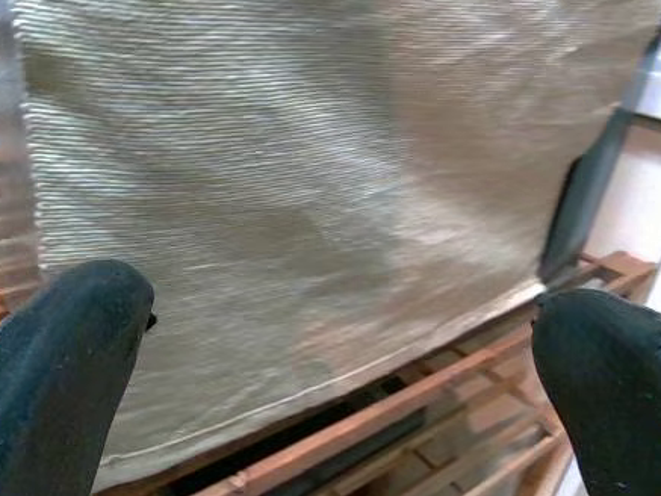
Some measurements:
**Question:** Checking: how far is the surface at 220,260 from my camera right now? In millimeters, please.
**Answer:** Relative to the camera, the surface at 220,260 sits at a depth of 236 mm.

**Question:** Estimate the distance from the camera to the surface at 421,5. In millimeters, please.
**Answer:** Seen from the camera, the surface at 421,5 lies at a depth of 240 mm.

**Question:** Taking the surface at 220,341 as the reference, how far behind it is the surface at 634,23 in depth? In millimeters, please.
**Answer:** How much farther the surface at 634,23 is than the surface at 220,341 from the camera: 85 mm.

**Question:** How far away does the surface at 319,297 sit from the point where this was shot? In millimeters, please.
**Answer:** The distance from the camera to the surface at 319,297 is 283 mm.

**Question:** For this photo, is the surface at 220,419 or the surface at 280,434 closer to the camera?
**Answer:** In this photo, of the surface at 220,419 and the surface at 280,434, the one closer to the camera is the surface at 220,419.

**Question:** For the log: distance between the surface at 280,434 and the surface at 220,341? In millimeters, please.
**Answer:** The actual distance between the surface at 280,434 and the surface at 220,341 is close to 98 mm.

